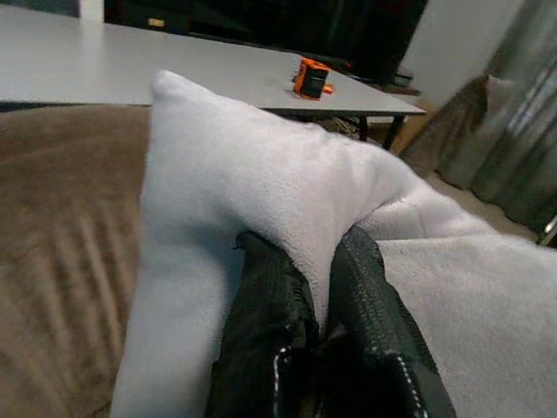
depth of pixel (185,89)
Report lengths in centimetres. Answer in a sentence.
In this image, the depth of pixel (185,89) is roughly 13.8 cm.
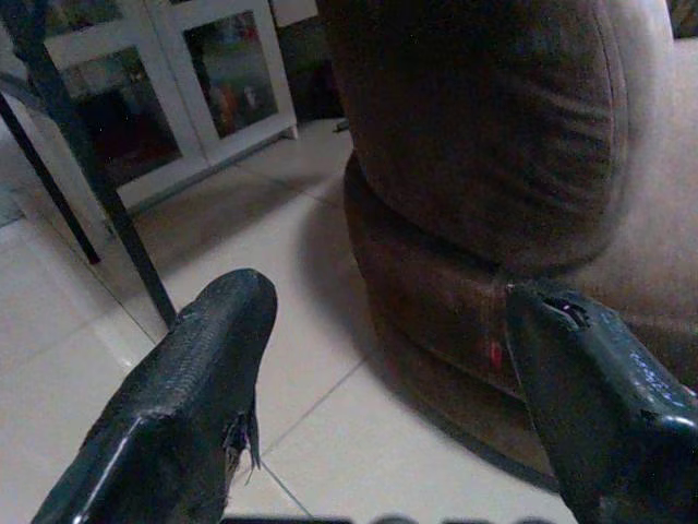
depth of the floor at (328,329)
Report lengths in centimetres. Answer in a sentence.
In this image, the depth of the floor at (328,329) is roughly 87.1 cm.
